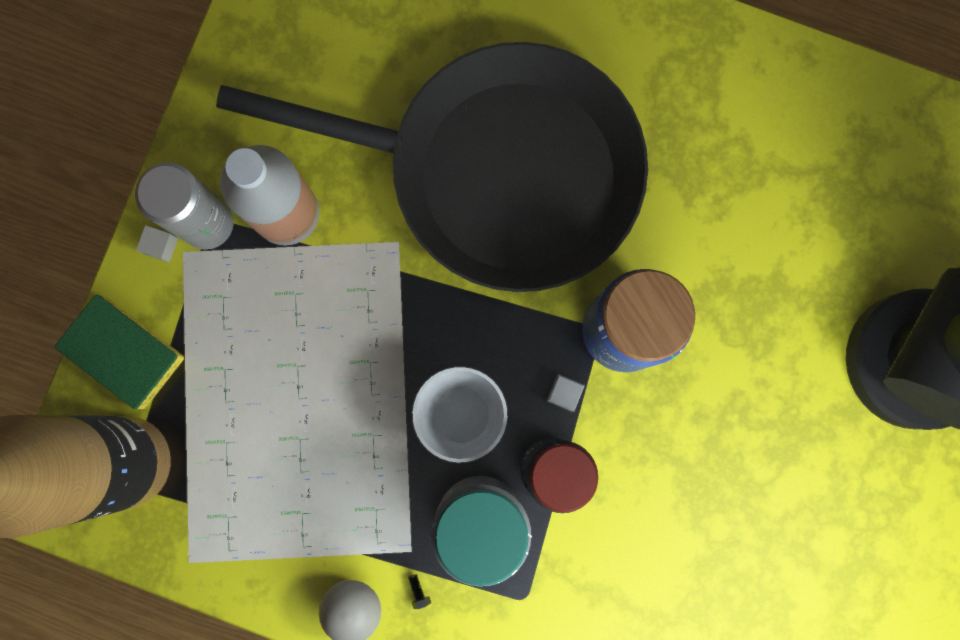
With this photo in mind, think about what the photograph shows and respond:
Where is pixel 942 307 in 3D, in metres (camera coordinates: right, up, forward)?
(0.387, 0.010, 0.830)

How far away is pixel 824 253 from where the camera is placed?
38.17 inches

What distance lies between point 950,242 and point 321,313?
0.618 metres

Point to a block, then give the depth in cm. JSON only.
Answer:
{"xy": [565, 393], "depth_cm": 92.7}

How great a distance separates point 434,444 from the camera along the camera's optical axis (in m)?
0.893

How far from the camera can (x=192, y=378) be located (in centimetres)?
95.3

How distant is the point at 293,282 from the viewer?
3.159 feet

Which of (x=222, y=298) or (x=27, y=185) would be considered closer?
(x=222, y=298)

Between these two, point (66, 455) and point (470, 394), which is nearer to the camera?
point (66, 455)

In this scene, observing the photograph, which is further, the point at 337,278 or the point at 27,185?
the point at 27,185

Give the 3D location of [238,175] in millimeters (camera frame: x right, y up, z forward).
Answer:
(-193, 116, 794)

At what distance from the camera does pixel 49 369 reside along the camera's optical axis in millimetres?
1596

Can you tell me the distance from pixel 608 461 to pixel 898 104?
1.500ft

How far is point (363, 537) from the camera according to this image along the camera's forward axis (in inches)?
36.97

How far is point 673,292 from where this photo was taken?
0.822 m

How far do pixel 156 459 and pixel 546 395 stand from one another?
366 mm

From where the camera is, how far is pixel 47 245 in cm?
161.6

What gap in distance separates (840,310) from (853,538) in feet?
0.715
